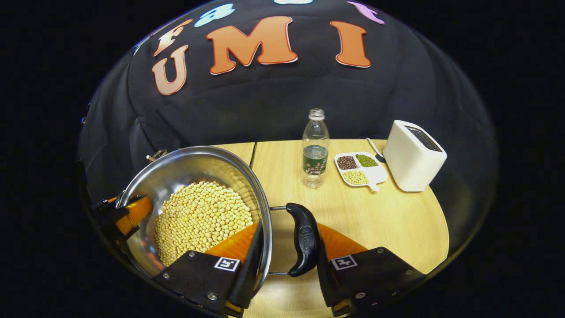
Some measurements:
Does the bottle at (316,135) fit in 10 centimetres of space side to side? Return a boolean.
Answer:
true
